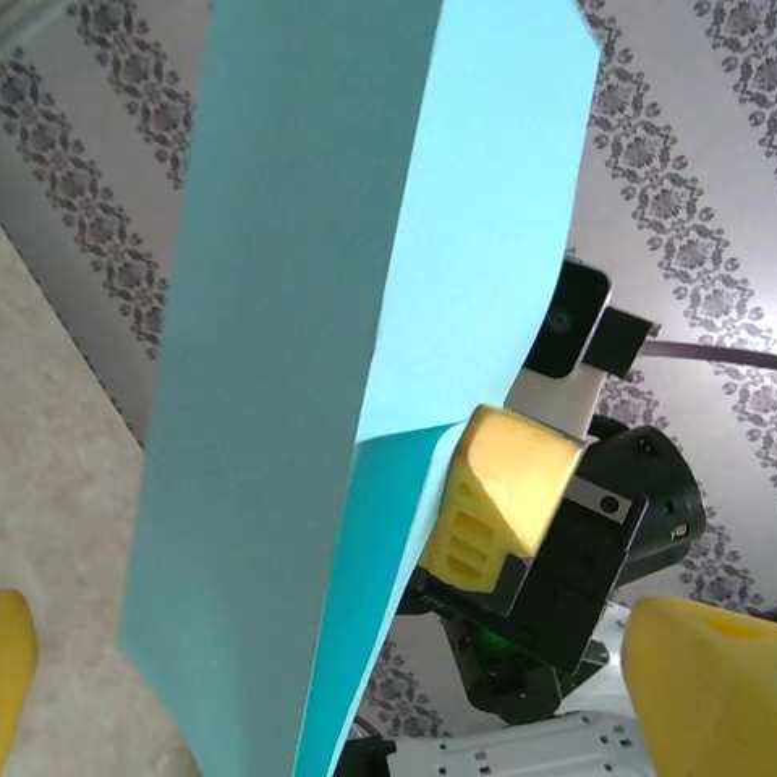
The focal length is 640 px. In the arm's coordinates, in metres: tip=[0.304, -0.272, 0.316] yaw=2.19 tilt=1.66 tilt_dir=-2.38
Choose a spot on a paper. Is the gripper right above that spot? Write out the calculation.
Paper: at (285, 322)
Going straight down, the gripper lands: left of the image
Gap right in the image ~ -0.037 m (measured parallel to the ground, though from here the point appears right of the landing spot)
Gap up in the image ~ 0.030 m
Image right, in the arm's axes = (cos(yaw), sin(yaw)) = (cos(2.19), sin(2.19)) = (-0.580, 0.814)
Image up, in the arm's axes = (-sin(yaw), cos(yaw)) = (-0.814, -0.580)
Move = gap right * image right + gap up * image up = -0.037 * (-0.580, 0.814) + 0.030 * (-0.814, -0.580) = (-0.003, -0.048) m
Target = tip + move = (0.304, -0.272) + (-0.003, -0.048) = (0.301, -0.320) m
Distance to move = sqrt((-0.003)**2 + (-0.048)**2) = 0.048 m
Lined up (within 0.02 m)? 0.048 >= 0.02, so no
